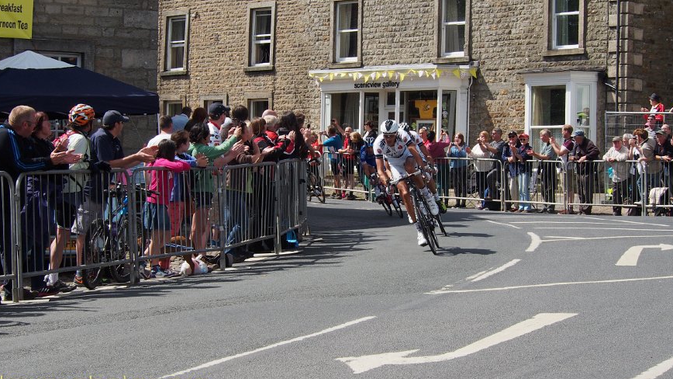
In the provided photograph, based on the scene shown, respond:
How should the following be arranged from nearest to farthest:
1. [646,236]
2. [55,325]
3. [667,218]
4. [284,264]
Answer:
[55,325] → [284,264] → [646,236] → [667,218]

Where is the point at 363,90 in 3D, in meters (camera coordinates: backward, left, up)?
(-35.89, -0.91, 3.38)

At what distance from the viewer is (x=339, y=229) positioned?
18708 millimetres

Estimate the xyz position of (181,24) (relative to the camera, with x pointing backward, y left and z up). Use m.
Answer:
(-41.77, 6.19, 6.56)

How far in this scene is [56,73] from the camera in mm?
16127

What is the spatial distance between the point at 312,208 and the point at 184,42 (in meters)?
19.3

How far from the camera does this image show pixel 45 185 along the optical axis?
11.0 m

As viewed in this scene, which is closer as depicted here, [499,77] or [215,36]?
[499,77]

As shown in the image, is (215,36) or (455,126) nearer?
(455,126)

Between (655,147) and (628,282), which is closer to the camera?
(628,282)

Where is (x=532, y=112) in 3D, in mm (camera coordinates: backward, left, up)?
(-31882, -5946, 2343)

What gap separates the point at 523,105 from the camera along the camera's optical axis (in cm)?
3224

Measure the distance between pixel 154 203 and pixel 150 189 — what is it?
18cm

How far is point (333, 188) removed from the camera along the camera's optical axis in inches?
1097

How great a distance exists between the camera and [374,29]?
35.5 m

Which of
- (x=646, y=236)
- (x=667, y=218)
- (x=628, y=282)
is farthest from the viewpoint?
(x=667, y=218)

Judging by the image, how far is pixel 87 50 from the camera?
67.7ft

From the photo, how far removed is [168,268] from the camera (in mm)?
12801

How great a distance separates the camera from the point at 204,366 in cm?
742

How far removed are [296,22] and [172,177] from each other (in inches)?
1037

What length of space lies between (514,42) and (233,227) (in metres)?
20.4

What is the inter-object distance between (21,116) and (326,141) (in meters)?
17.6

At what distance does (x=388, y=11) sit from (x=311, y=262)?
2250 centimetres
